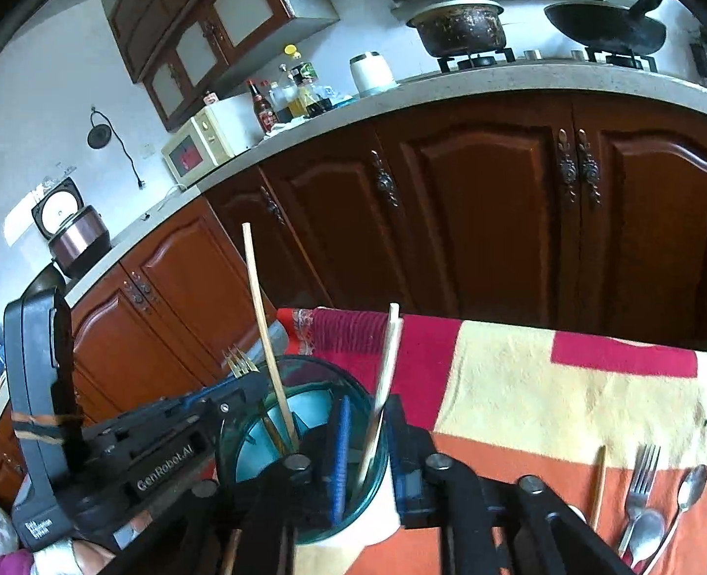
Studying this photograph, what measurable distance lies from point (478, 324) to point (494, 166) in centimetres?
39.3

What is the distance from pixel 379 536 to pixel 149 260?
109.2 cm

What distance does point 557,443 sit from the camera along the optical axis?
0.191 meters

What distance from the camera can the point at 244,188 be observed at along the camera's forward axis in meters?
0.922

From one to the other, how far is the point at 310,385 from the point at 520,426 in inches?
7.32

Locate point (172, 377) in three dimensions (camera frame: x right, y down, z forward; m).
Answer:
(-0.706, 0.326, 0.985)

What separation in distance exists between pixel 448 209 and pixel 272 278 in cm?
80.6

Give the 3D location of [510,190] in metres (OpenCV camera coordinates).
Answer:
(0.306, -0.203, 0.525)

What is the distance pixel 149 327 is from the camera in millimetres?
915

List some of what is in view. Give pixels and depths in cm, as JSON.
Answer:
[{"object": "teal cup", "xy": [304, 396], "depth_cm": 21.1}]

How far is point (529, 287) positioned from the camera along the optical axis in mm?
635

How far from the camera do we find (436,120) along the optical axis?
0.510m

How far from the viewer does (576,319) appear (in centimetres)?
59.8

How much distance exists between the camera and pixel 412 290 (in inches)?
33.87

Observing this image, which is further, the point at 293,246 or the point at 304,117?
the point at 293,246

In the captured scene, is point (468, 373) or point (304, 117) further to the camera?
point (304, 117)

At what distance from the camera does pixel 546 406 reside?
0.691 feet

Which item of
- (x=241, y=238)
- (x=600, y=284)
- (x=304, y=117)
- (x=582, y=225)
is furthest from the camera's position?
(x=241, y=238)
